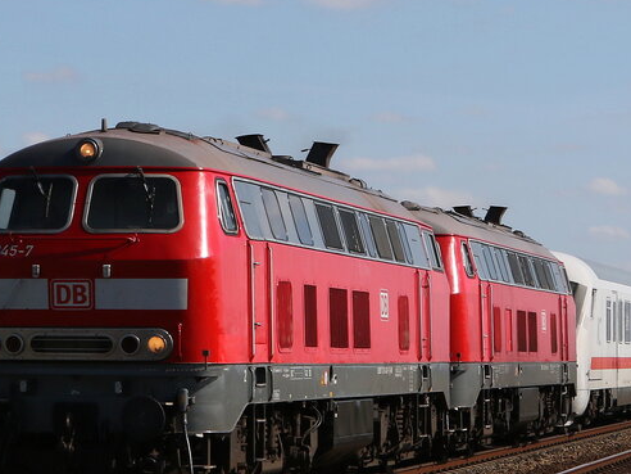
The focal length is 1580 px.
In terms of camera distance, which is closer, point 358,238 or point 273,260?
point 273,260

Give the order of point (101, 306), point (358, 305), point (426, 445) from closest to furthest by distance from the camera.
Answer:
point (101, 306), point (358, 305), point (426, 445)

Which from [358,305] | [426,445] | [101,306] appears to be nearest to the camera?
[101,306]

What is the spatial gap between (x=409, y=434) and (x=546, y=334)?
10057 mm

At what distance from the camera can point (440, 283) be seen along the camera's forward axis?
969 inches

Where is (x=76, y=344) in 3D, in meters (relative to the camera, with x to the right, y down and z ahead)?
(-2.37, 1.07, 15.60)

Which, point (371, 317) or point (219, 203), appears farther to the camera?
point (371, 317)

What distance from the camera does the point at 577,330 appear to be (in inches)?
1450

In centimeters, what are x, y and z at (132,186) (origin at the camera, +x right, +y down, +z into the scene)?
(-185, -51, 1602)

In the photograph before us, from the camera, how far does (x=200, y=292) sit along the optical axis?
15.6 metres

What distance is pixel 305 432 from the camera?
62.1ft

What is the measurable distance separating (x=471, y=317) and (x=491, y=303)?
168cm

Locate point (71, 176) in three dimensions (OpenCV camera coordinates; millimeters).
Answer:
(-2505, -618, 16167)

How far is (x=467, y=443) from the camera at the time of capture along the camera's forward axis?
88.9 feet

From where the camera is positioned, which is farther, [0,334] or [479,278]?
[479,278]

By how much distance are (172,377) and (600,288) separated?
84.6ft

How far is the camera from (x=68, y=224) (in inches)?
627

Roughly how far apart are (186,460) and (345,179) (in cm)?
749

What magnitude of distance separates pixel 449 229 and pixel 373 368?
626 centimetres

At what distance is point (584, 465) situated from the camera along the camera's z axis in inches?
1015

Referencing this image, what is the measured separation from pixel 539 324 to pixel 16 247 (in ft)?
59.5

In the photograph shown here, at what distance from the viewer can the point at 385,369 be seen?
2131 centimetres

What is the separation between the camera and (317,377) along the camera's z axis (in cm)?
1847
